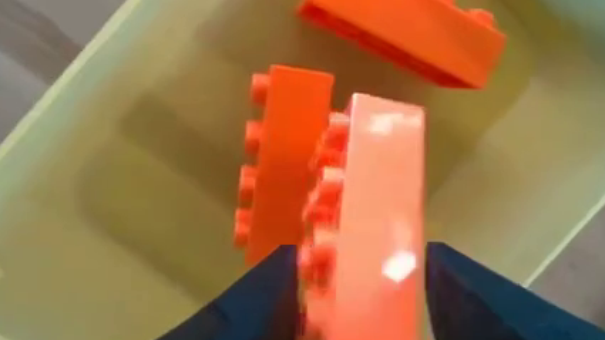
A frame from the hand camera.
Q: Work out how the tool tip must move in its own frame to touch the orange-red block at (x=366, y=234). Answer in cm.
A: left by 0.2 cm, up by 1.3 cm and back by 1.1 cm
